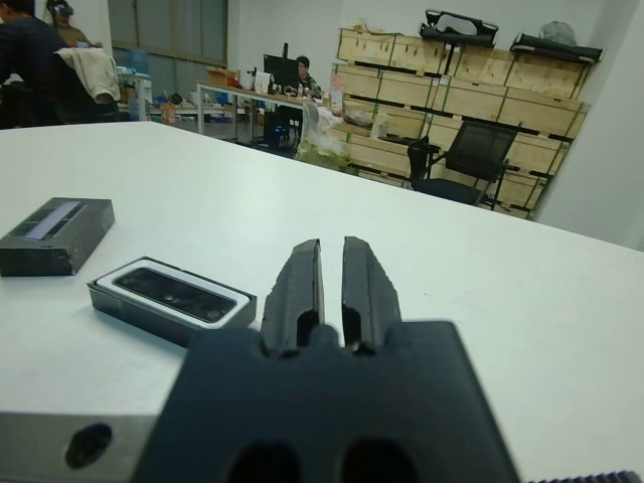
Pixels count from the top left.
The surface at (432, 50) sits 8 ft from the camera.
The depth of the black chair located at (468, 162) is 7 ft.
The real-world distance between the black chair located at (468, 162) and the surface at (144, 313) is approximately 8 ft.
